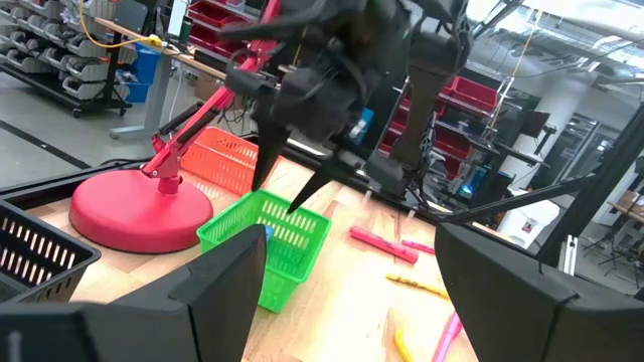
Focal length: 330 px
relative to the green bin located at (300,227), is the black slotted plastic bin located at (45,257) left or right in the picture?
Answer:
left
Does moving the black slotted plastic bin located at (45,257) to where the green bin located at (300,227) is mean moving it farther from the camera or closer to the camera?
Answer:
farther
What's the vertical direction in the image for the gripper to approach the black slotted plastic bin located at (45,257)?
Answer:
down
